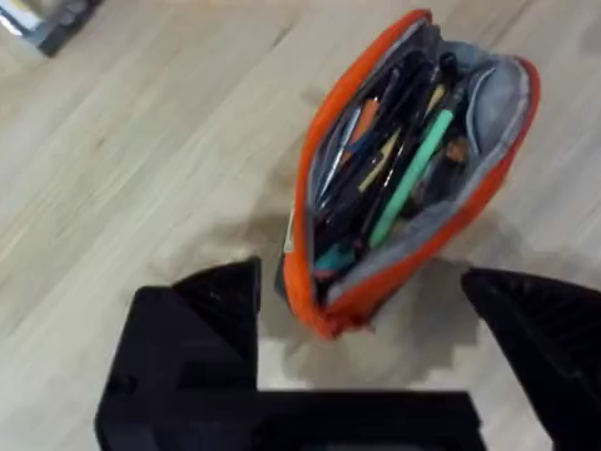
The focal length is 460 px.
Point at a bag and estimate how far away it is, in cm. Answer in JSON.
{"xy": [336, 308], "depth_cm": 28.2}
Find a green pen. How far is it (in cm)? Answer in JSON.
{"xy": [422, 157], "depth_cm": 31.5}
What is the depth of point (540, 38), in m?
0.35
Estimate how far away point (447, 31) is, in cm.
35.3
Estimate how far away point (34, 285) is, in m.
0.38
